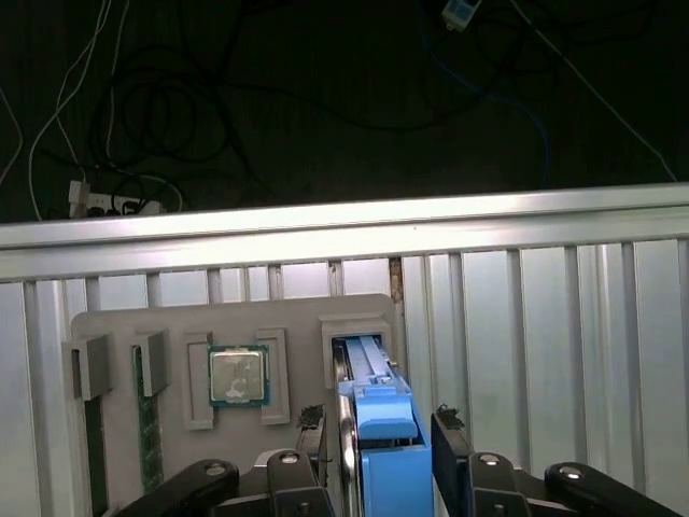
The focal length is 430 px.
depth offset pixel (x=334, y=310) relative to pixel (x=531, y=486) (inches): 6.6
depth offset pixel (x=74, y=77) relative to pixel (x=148, y=466) (inches): 32.7
pixel (x=524, y=183) range from camera (inches): 43.9
pixel (x=148, y=466) ↔ pixel (x=524, y=183) distance (inches): 43.2
depth of pixel (x=277, y=194) (inches): 42.8
pixel (x=594, y=69) depth (inches): 43.8
pixel (x=531, y=486) → pixel (x=334, y=310) length (inches): 7.0
